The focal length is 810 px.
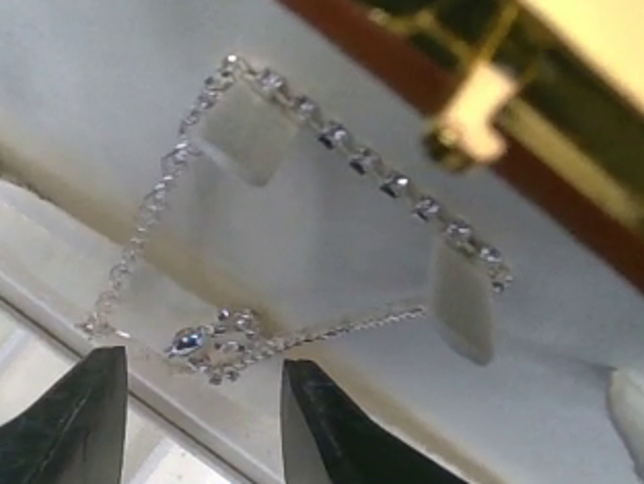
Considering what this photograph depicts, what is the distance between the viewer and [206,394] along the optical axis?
0.20m

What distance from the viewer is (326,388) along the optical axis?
4.91 inches

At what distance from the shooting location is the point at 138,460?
0.814 ft

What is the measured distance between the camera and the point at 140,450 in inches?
9.77
